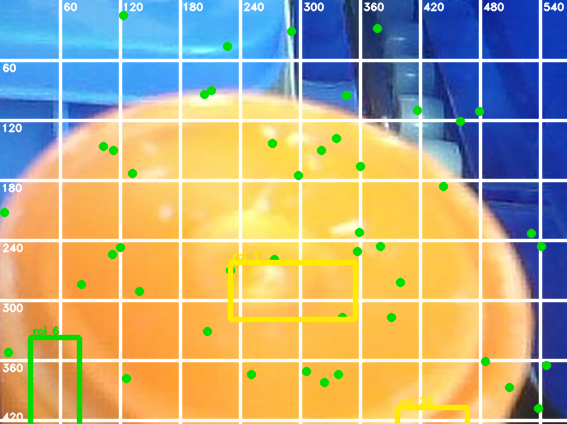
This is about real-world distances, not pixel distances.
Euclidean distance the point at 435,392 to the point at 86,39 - 11 centimeters
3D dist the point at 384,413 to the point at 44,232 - 3 centimeters
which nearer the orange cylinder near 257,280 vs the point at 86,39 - the orange cylinder near 257,280
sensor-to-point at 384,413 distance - 7 centimeters
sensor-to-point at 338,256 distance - 8 centimeters
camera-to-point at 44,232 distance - 8 centimeters
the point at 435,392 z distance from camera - 7 centimeters
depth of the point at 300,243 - 8 centimeters
